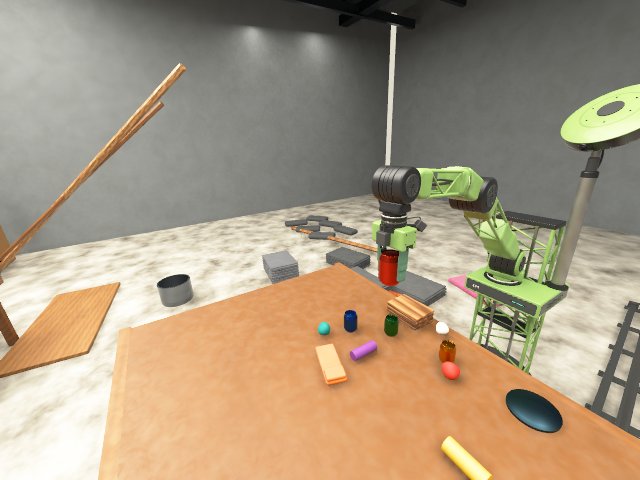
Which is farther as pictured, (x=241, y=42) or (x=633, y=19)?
(x=241, y=42)

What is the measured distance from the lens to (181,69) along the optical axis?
2485mm

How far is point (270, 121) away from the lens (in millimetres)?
6362

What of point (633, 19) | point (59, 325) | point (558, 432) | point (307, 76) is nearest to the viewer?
point (558, 432)

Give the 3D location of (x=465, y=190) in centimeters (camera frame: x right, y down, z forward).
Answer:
(43.7, -14.9, 81.5)

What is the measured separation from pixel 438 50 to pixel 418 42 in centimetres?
71.0

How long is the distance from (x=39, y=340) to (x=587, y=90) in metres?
8.143

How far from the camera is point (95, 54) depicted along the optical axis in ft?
14.977

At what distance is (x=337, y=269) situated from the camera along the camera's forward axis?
180.7 centimetres

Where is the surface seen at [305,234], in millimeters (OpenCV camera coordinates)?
(-275, -104, 5143)

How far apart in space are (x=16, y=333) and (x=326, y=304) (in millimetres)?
3127

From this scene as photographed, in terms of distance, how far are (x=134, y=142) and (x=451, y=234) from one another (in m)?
6.127

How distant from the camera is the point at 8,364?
87.72 inches

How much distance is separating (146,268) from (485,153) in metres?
7.079

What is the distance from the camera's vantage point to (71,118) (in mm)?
4626

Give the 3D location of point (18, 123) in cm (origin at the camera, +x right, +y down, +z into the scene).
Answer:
(-481.2, -185.9, 432.9)

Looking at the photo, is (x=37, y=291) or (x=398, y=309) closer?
(x=398, y=309)

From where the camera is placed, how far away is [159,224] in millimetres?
5752

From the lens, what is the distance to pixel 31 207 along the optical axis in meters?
4.670

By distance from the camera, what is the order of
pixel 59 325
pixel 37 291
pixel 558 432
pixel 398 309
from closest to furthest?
pixel 558 432 → pixel 398 309 → pixel 59 325 → pixel 37 291

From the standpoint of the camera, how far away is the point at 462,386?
0.930 m

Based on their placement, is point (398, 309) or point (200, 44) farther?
point (200, 44)

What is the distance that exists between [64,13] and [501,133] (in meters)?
8.142
